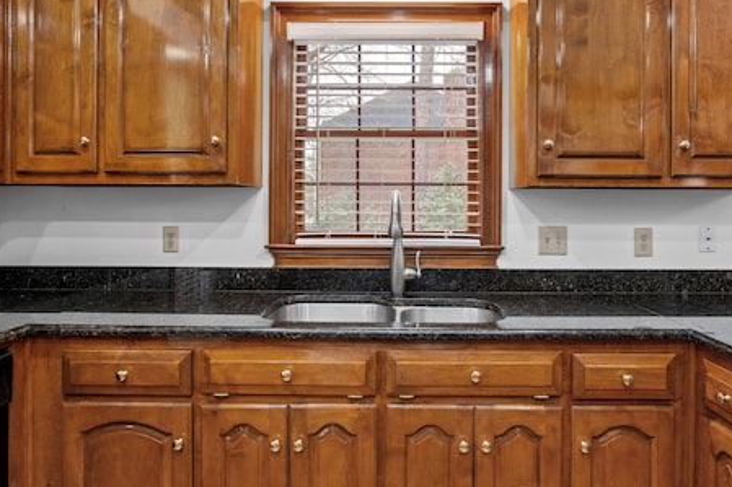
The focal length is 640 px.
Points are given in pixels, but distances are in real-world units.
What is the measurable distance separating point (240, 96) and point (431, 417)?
1237mm

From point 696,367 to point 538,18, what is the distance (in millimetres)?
1216

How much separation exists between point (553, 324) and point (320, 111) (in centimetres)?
131

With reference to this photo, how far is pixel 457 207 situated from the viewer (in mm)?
2638

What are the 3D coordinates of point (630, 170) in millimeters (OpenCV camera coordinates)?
(899, -250, 2131)

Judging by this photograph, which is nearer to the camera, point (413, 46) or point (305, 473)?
point (305, 473)

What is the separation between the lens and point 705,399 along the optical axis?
5.91ft

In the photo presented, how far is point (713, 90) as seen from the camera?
2.09 m

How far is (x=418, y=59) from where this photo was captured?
2592 millimetres

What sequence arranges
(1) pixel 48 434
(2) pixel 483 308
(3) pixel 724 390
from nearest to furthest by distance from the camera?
1. (3) pixel 724 390
2. (1) pixel 48 434
3. (2) pixel 483 308

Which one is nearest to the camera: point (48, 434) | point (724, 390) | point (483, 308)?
point (724, 390)

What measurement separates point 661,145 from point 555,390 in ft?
2.99

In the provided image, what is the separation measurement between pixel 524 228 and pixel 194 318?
1.29 metres

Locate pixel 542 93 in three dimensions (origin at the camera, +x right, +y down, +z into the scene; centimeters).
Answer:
(60, -51, 213)

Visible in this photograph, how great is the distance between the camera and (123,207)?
2591 mm

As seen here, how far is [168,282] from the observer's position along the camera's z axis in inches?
102

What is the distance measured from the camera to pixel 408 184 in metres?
2.66

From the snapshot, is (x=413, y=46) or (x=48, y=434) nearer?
(x=48, y=434)

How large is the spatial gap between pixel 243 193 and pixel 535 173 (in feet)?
3.77

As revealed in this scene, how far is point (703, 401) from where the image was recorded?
1.81 meters

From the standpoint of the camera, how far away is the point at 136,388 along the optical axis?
1.95 m

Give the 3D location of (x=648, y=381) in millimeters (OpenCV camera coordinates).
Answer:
(824, 404, 1858)
